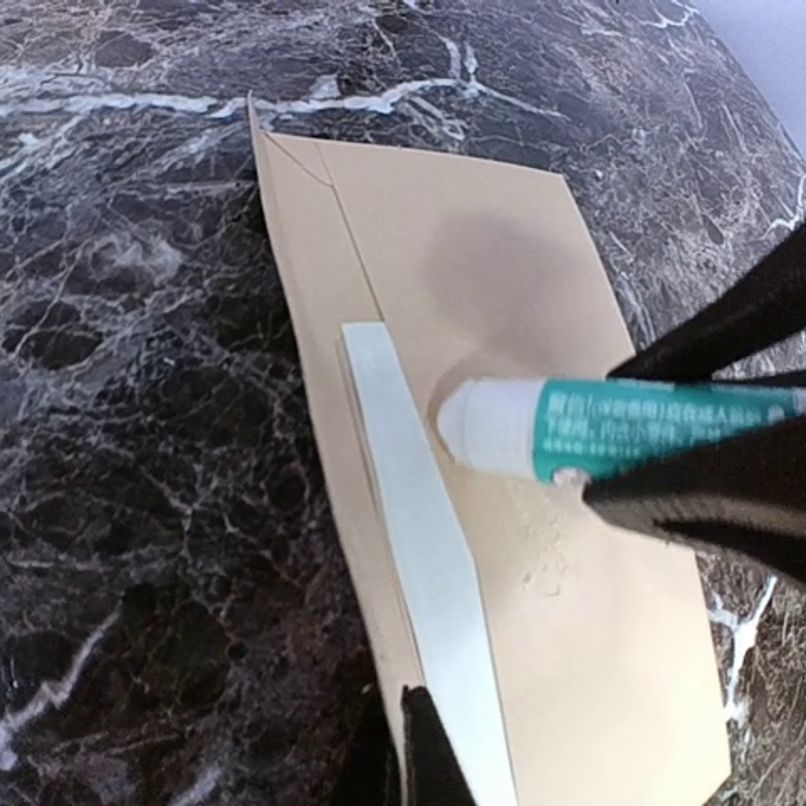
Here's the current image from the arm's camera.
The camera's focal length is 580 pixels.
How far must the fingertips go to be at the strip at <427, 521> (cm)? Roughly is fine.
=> Roughly 4cm
